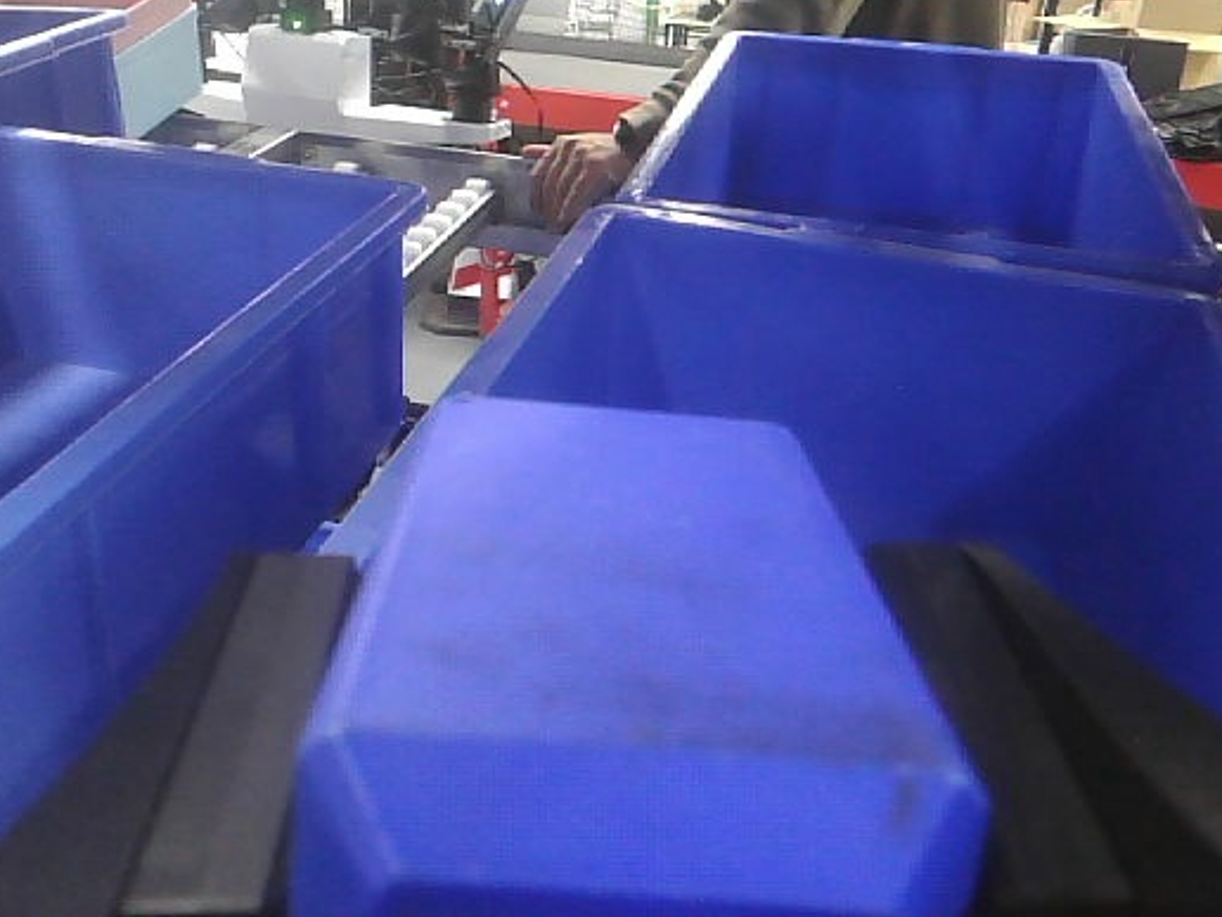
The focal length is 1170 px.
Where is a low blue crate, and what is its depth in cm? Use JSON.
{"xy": [1026, 159], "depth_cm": 106.0}
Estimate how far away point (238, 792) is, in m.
0.08
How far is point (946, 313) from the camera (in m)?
0.67
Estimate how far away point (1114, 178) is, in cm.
89.9
